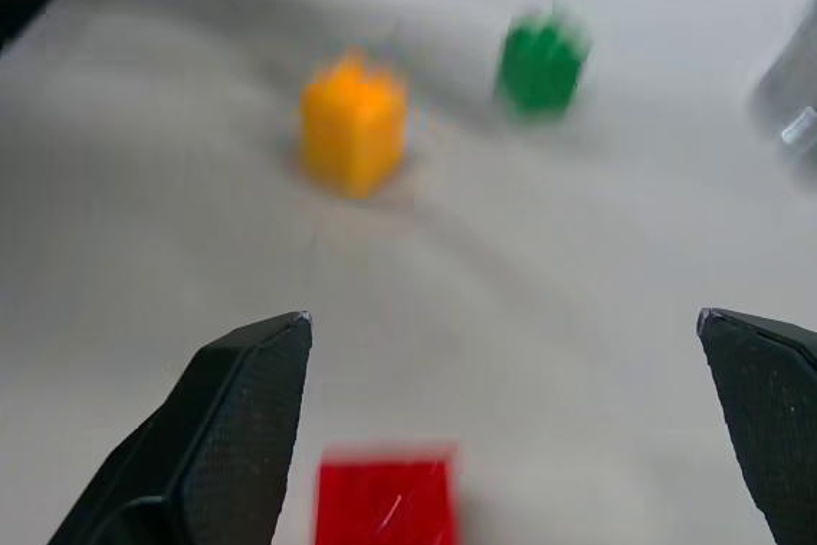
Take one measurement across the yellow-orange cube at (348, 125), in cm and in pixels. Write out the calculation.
Actual size ≈ 4.3 cm
Opposite edges: (299, 125), (406, 125)
Apparent size = 406 − 299 = 107 px
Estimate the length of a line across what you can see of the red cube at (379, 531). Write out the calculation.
Actual size ≈ 3.1 cm
Opposite edges: (313, 534), (457, 529)
Apparent size = √((457 − 313)² + (534 − 529)²) = 144 px
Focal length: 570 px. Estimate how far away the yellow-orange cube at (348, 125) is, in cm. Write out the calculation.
Distance = focal length × actual size / apparent size = 570 × 4.3 / 107 = 22.9 cm
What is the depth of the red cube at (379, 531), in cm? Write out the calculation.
Distance = focal length × actual size / apparent size = 570 × 3.1 / 144 = 12.3 cm
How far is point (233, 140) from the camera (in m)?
0.239
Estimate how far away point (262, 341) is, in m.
0.080
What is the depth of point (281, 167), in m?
0.234
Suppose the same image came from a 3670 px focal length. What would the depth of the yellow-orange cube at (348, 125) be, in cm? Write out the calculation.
Distance = focal length × actual size / apparent size = 3670 × 4.3 / 107 = 147.5 cm
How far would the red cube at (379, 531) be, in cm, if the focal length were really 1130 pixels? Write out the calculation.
Distance = focal length × actual size / apparent size = 1130 × 3.1 / 144 = 24.3 cm
